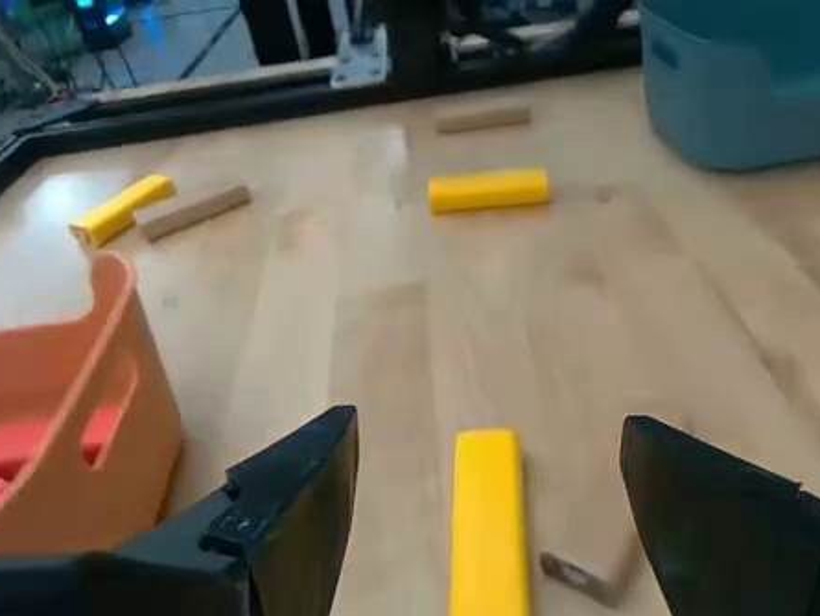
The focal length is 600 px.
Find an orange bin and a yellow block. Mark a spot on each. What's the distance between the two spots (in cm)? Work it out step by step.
Orange bin: at (59, 369), depth ≈ 25.8 cm
Yellow block: at (489, 563), depth ≈ 18.6 cm
Gap in the image plane ≈ 19.0 cm
Depth gap = 25.8 - 18.6 = 7.2 cm
Total distance = sqrt(gap in the image plane^2 + depth gap^2) = sqrt(19.0^2 + 7.2^2) = 20.3 cm
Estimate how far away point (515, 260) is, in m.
0.331
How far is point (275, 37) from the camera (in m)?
1.029
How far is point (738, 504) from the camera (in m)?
0.073
